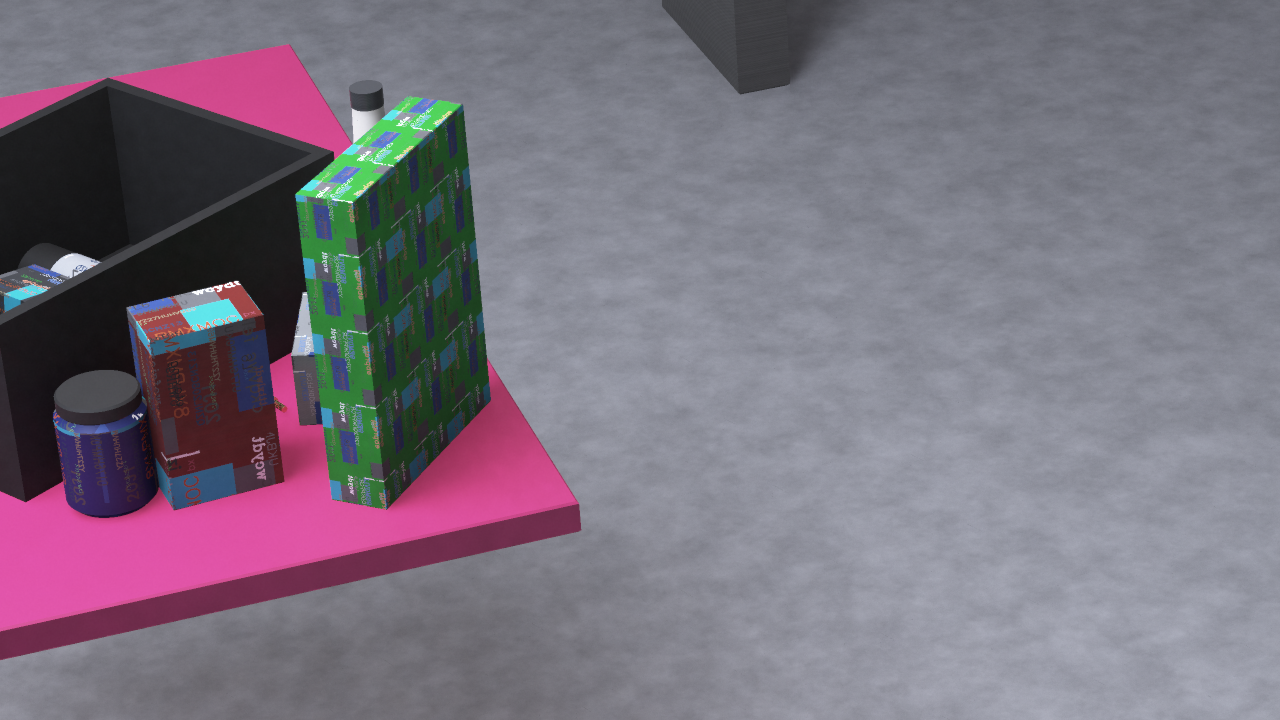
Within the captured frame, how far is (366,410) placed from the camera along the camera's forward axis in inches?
120.71

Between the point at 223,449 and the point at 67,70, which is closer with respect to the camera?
the point at 223,449

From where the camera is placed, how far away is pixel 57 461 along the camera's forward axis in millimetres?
3173

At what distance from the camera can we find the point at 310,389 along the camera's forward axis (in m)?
3.227

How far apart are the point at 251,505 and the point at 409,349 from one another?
191 millimetres

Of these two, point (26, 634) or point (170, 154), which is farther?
point (170, 154)

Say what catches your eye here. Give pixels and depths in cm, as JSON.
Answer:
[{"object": "box", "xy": [207, 393], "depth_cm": 309.3}]

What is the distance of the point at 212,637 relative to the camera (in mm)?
4620

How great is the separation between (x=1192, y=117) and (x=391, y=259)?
2934 millimetres

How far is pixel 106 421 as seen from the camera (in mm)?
3080

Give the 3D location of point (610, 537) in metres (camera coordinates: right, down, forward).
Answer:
(-0.038, 0.228, 4.771)

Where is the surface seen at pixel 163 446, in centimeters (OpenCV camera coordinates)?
(-39.9, 7.2, 310.3)

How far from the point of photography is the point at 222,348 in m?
3.081

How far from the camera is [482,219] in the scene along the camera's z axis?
5608 mm

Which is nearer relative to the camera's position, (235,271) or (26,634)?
(26,634)

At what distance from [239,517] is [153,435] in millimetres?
103

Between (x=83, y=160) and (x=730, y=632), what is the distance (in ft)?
4.394

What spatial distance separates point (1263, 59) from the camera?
5.939m
